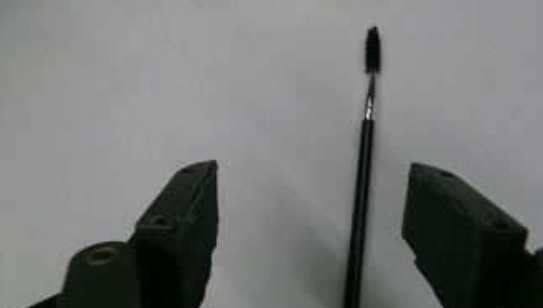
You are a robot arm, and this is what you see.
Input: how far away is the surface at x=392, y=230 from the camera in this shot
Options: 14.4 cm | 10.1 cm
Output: 14.4 cm
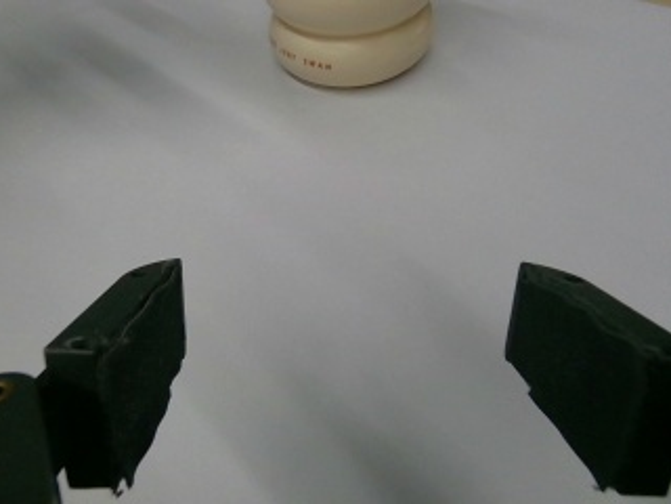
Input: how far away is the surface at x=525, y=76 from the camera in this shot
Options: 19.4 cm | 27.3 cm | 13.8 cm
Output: 27.3 cm
